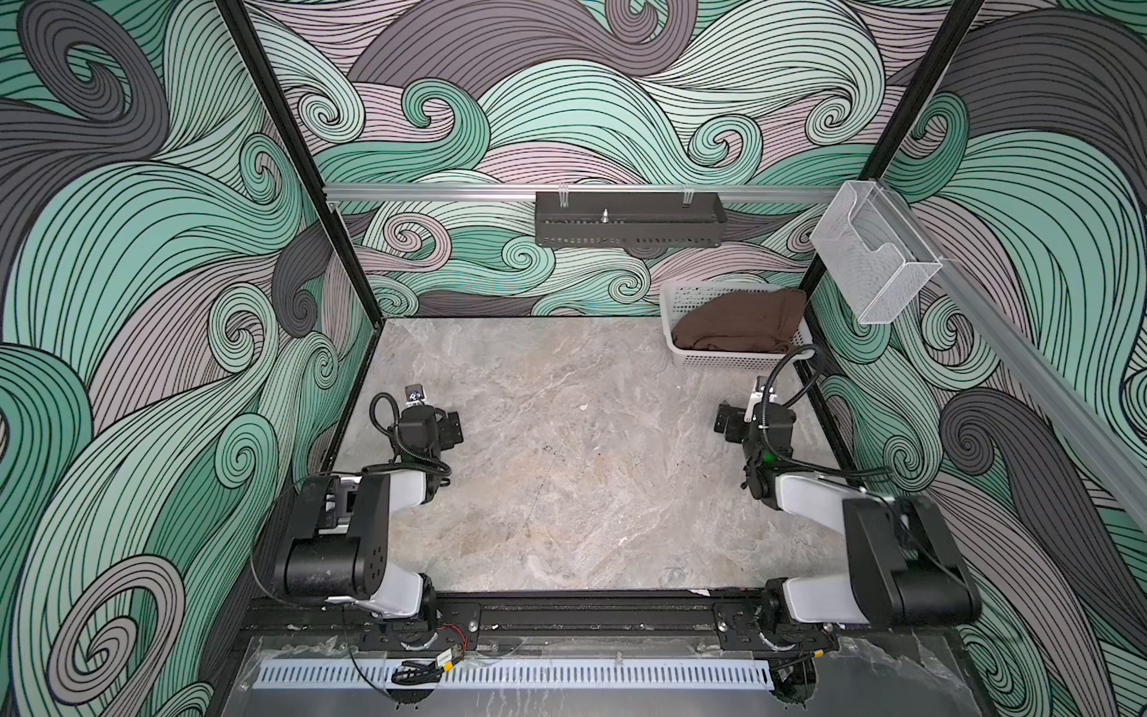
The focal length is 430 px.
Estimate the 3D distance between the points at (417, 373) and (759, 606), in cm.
88.6
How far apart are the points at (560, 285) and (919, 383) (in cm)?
83.2
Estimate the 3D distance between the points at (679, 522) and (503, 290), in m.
0.75
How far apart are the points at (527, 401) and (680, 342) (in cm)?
41.6
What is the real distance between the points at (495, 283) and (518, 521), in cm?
64.0
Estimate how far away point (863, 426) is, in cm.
99.0
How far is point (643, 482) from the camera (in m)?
0.93
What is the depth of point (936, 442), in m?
0.81
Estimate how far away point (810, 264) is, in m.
1.15
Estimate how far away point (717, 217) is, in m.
0.96
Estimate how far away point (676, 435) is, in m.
1.00
